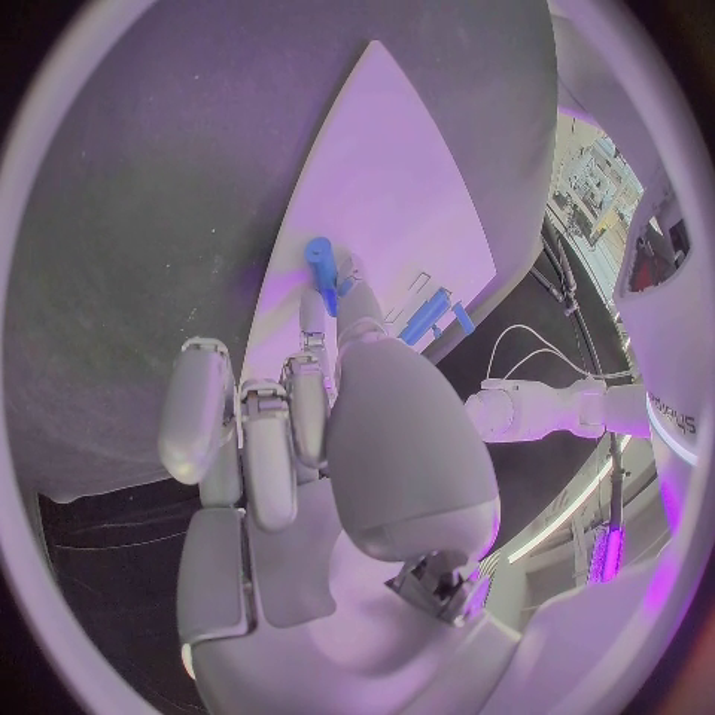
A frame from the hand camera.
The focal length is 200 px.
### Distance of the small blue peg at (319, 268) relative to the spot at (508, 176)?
~20.2 cm

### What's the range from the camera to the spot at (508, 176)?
~13.0 cm

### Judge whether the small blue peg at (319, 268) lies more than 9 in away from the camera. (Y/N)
N

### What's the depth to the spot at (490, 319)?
~66.7 cm

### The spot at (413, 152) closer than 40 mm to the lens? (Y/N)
N

